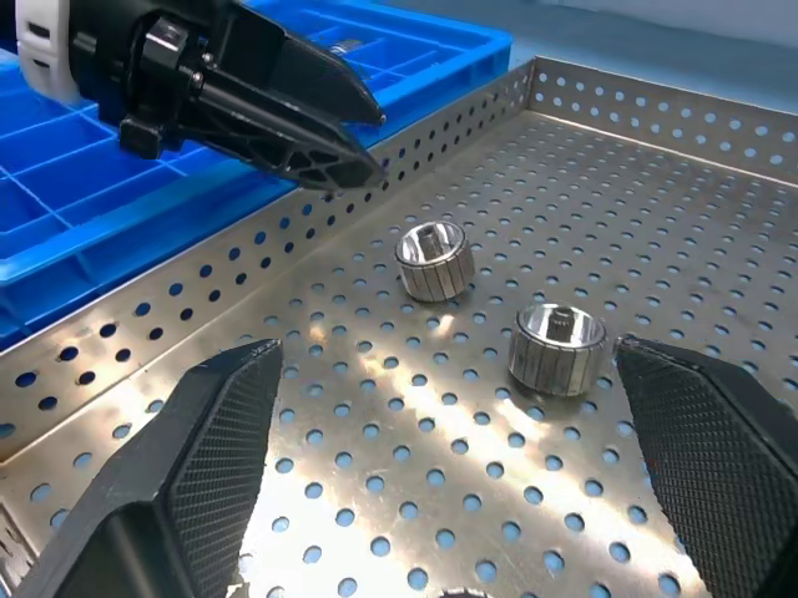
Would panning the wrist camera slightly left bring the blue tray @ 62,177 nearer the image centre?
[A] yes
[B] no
[A] yes
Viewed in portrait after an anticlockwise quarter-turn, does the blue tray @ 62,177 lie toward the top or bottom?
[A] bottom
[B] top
[A] bottom
